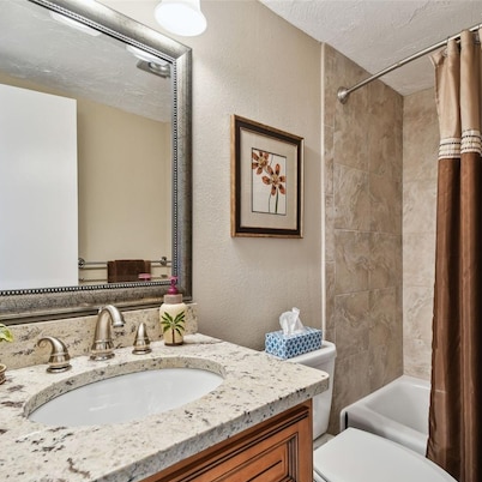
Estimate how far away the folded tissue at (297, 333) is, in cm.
133.2
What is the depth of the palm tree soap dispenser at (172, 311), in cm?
98.8
